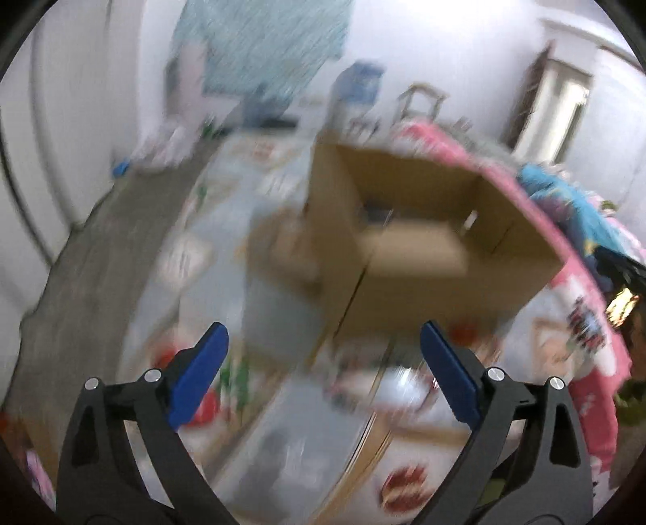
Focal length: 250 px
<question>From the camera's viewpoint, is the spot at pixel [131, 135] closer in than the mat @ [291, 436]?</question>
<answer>no</answer>
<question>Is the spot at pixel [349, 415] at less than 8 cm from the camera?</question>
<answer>no</answer>
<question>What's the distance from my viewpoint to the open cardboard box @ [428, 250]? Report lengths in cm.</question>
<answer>approximately 33.8 cm</answer>
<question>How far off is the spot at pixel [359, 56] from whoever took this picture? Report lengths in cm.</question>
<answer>approximately 150.2 cm</answer>
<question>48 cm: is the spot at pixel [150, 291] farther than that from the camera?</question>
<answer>no</answer>
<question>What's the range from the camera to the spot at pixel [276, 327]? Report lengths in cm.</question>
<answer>approximately 22.1 cm</answer>
